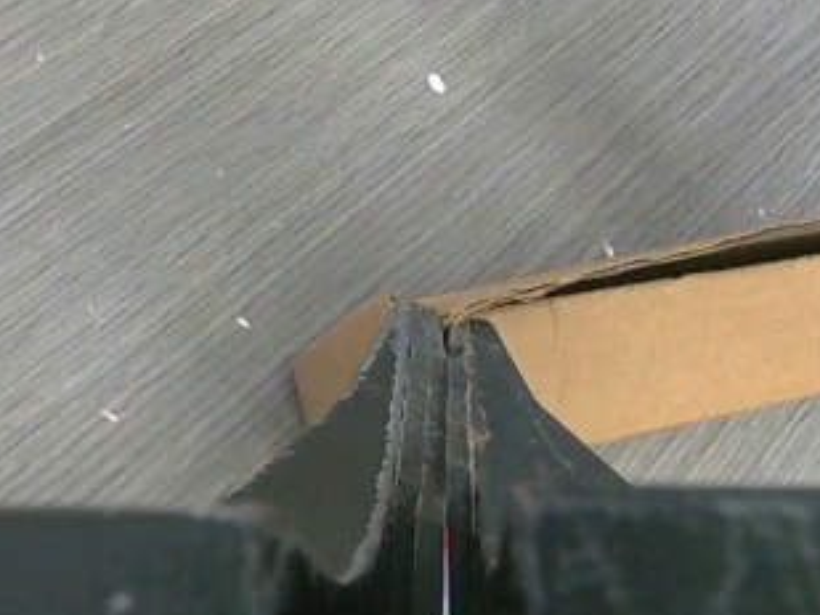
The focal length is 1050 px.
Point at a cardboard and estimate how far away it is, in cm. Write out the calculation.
Pixel: (696, 330)
Edges: (770, 230), (806, 396)
Span in the image = √((806 - 770)² + (396 - 230)²) = 170 px
Real span ≈ 2.9 cm
Depth = focal length × real span / span in the image = 1050 × 2.9 / 170 = 17.9 cm
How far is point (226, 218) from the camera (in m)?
0.24
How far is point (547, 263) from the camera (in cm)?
26.3
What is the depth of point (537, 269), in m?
0.26
